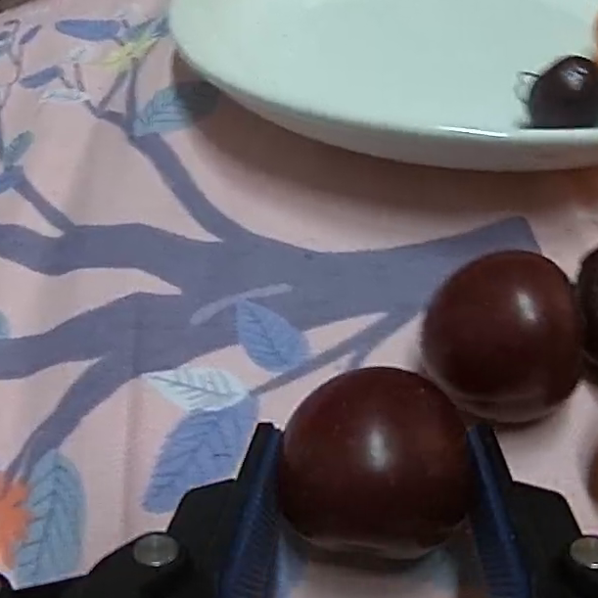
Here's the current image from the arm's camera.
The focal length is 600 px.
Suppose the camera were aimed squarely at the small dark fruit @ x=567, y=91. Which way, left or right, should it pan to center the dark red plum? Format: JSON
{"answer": "left"}

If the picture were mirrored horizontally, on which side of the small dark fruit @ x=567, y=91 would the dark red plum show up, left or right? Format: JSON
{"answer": "right"}

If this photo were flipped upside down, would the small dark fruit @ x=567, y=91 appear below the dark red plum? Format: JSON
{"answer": "yes"}

